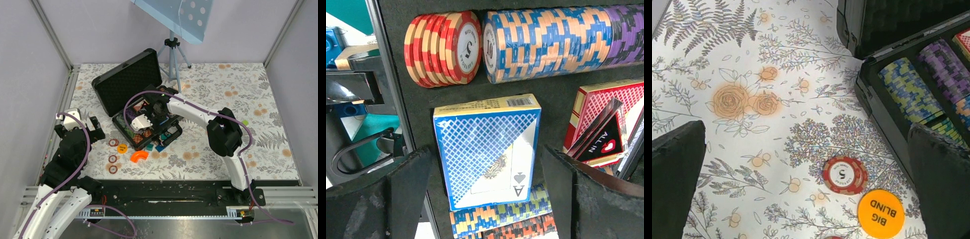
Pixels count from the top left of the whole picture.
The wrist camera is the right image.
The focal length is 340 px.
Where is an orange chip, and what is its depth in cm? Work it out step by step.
Pixel: (879, 213)
Opposite edges: (857, 214), (904, 214)
Size in the image = 904 - 857 = 47 px
Physical size ≈ 5.0 cm
Distance from the camera = focal length · physical size / size in the image = 340 · 5.0 / 47 = 36.2 cm
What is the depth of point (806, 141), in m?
0.38
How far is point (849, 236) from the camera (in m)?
0.34
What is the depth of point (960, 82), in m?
0.35
